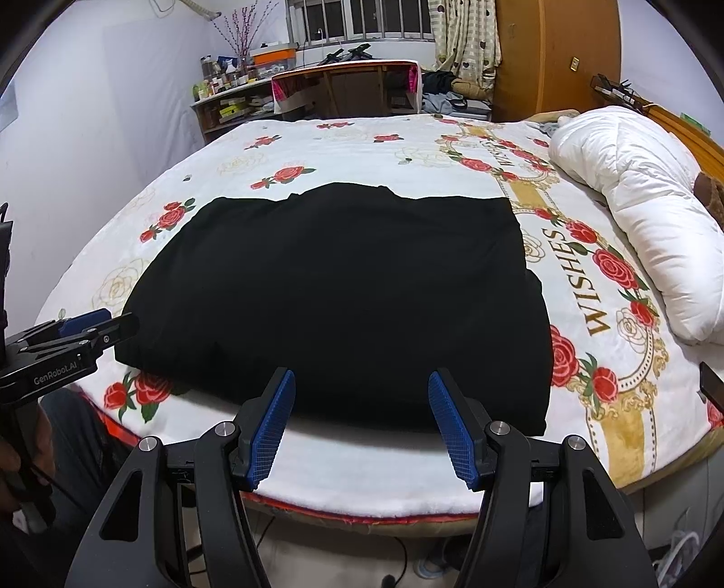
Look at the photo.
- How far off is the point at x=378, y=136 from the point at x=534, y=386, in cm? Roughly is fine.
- ~97 centimetres
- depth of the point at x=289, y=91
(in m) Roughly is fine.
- ~1.27 metres
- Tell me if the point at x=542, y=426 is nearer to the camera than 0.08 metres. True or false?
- false
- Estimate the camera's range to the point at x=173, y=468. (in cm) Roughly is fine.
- ~6 centimetres
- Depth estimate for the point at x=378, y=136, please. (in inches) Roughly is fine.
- ~35 inches
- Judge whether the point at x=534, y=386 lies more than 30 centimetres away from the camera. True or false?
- false
